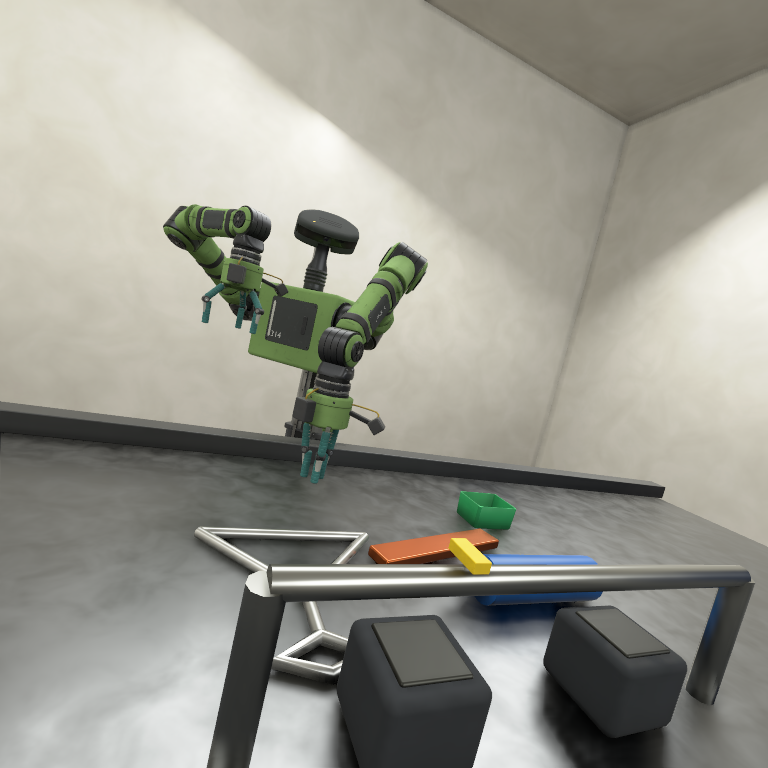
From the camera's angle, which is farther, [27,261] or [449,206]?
[449,206]

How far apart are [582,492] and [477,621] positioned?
3.222ft

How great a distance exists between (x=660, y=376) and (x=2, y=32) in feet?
16.100

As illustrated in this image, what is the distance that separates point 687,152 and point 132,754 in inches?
186.90

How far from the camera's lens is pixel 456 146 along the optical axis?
3.492 meters

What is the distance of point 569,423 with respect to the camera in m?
4.132

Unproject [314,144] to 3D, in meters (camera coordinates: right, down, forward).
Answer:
(-0.511, -1.761, 3.089)

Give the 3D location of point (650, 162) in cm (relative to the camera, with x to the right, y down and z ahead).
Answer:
(241.9, -201.1, 381.4)

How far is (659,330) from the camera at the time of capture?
11.372 feet

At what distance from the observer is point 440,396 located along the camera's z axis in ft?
12.697

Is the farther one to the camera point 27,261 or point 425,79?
point 425,79

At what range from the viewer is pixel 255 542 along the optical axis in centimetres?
63.0

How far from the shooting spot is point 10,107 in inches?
96.48

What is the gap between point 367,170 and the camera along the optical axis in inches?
128.43

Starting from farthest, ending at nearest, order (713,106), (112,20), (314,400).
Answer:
(713,106), (112,20), (314,400)

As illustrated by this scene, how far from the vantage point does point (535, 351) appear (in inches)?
164.51

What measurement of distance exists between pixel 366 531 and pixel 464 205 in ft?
11.350

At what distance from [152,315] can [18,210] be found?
0.917 m

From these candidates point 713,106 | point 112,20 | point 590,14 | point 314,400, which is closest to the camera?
point 314,400

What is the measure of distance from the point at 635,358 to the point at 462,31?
118.88 inches

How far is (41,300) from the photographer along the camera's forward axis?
104.95 inches

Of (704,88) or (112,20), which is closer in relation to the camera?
(112,20)

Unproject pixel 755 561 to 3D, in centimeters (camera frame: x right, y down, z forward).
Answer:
(96.7, 46.2, 109.4)
